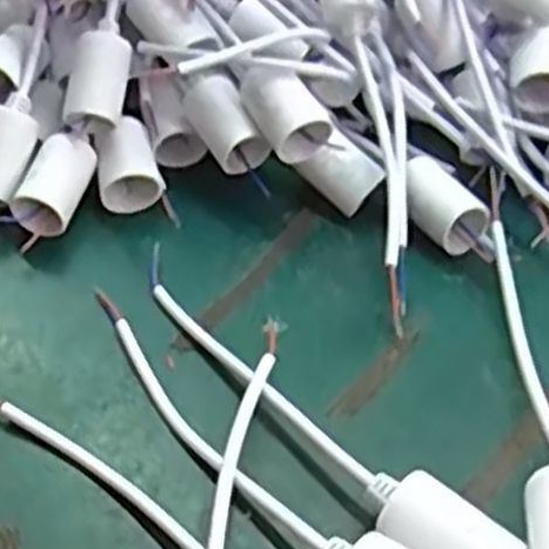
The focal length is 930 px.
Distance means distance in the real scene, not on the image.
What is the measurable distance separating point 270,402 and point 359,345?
5.9 centimetres

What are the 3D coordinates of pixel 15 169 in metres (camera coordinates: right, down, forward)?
(-0.123, -0.049, 0.433)

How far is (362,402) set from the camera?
379mm

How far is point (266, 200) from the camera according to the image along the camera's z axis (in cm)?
45.1

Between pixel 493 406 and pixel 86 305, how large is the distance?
0.577 feet

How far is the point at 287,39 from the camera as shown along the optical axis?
435 millimetres

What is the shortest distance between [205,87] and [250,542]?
0.22 m

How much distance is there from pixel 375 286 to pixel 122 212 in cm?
12.6

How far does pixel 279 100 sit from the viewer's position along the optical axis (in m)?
0.42

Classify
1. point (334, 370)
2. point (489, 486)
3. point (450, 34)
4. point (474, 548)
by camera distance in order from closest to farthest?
point (474, 548)
point (489, 486)
point (334, 370)
point (450, 34)

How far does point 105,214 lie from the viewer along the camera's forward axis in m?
0.45

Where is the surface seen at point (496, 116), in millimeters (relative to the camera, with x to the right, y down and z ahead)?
(107, -76, 450)

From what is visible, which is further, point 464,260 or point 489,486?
point 464,260

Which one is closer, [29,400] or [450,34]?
[29,400]

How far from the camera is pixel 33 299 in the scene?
412 millimetres

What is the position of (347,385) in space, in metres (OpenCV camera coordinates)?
(0.029, 0.045, 0.384)

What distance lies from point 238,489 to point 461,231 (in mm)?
170

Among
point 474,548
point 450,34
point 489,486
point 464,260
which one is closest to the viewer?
point 474,548

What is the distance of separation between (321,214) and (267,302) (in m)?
0.07

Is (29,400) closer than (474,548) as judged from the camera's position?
No

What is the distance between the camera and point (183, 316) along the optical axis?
1.321 ft

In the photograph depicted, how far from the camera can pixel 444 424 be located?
37.6 centimetres

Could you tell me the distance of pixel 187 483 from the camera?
0.35 meters
